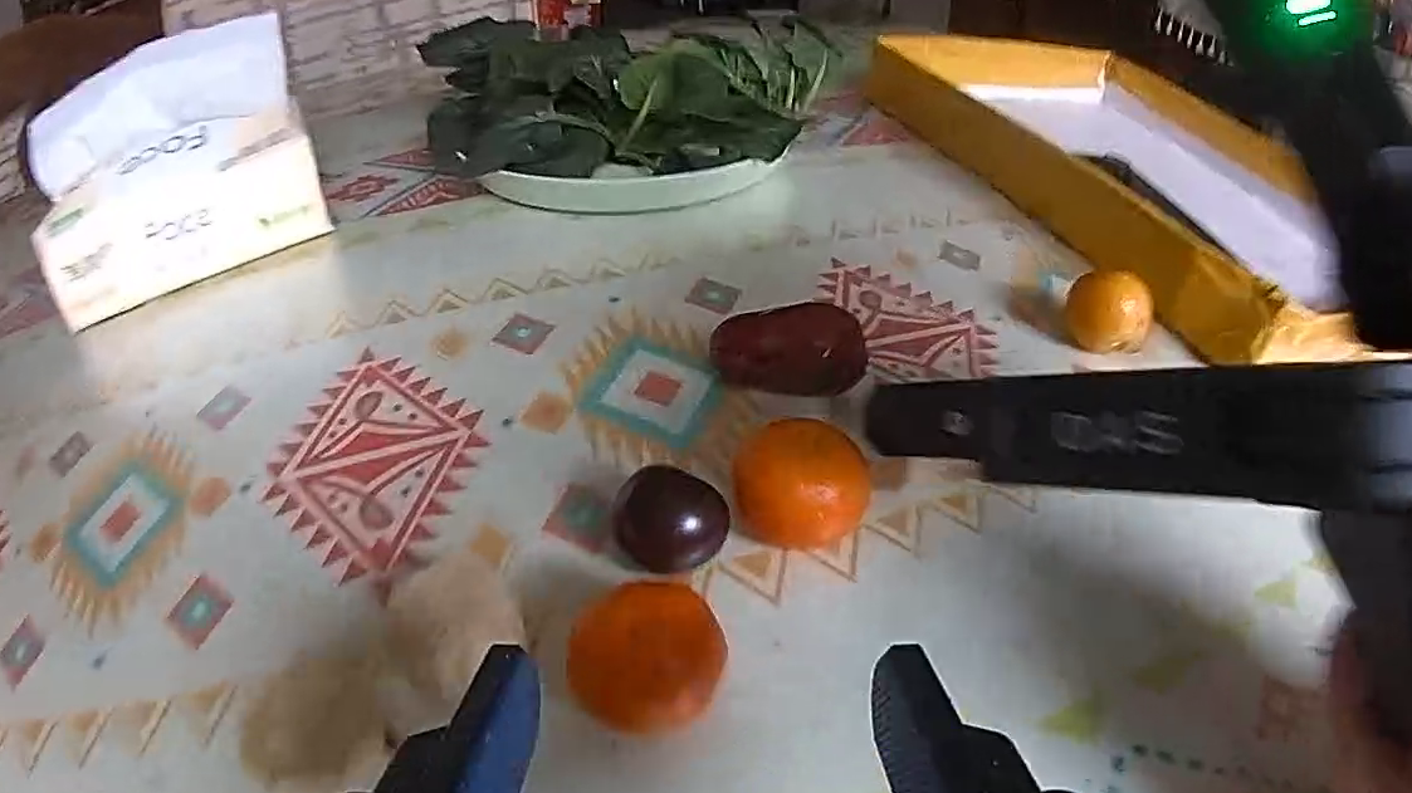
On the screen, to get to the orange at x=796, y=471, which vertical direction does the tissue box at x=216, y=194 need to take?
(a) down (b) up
(a) down
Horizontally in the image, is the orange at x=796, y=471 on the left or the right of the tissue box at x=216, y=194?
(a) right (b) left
(a) right
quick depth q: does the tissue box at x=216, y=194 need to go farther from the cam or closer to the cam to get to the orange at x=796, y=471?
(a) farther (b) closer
(b) closer
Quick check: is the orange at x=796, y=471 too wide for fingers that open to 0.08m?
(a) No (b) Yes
(a) No
